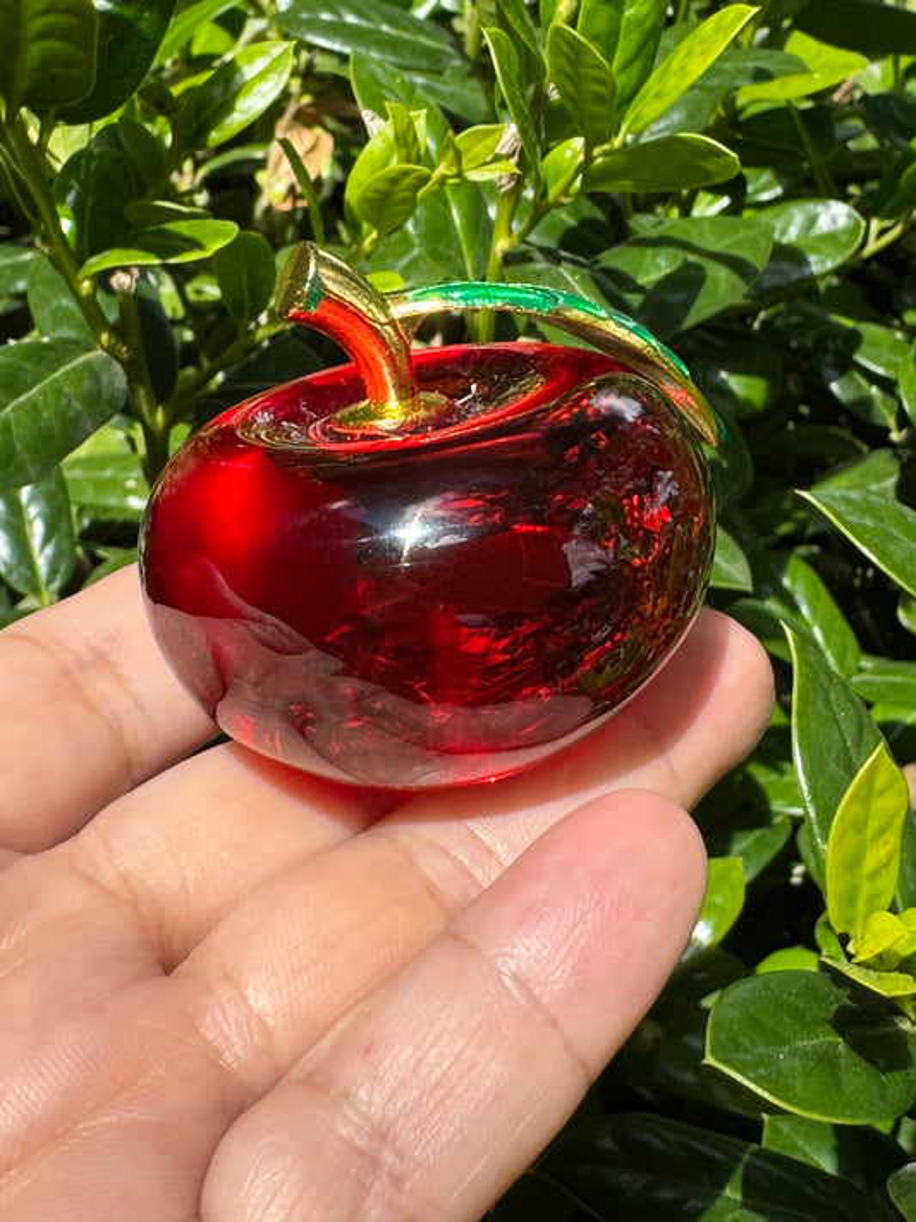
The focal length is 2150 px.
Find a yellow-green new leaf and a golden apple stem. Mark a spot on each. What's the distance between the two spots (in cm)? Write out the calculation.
Yellow-green new leaf: at (867, 844), depth ≈ 24.4 cm
Golden apple stem: at (353, 327), depth ≈ 25.5 cm
Difference across the image ≈ 8.4 cm
Depth difference = 25.5 - 24.4 = 1.1 cm
Straight-line distance = √(difference across the image² + depth difference²) = √(8.4² + 1.1²) = 8.5 cm
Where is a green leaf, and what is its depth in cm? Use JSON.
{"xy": [825, 739], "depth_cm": 25.9}
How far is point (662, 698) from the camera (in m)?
0.281
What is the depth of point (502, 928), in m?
0.238
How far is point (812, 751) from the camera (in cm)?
25.6
